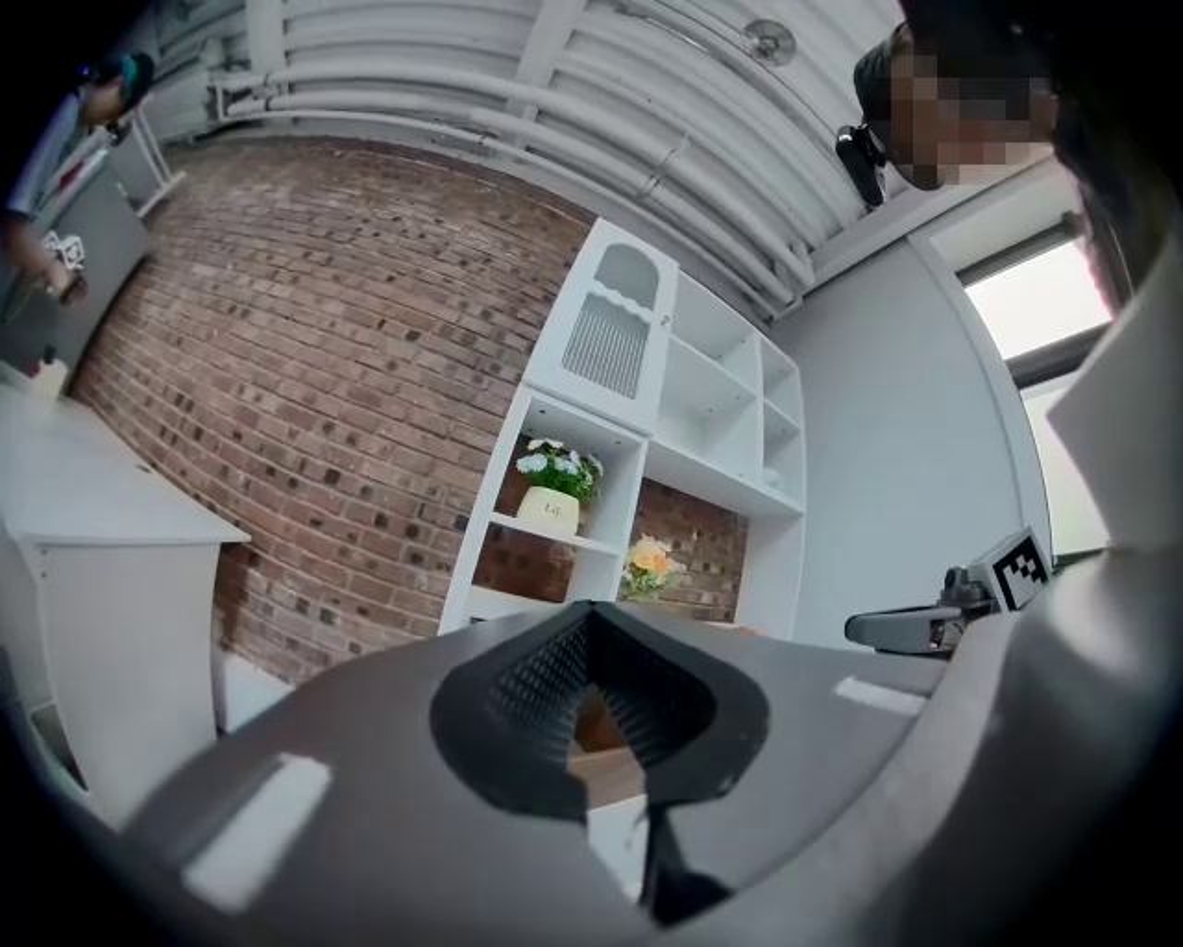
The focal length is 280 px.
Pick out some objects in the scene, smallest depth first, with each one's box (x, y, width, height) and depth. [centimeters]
- white flower pot: [518, 486, 62, 49]; 54.1 cm
- orange flower bouquet: [621, 536, 65, 65]; 58.3 cm
- white shelf cabinet: [442, 220, 364, 418]; 63.4 cm

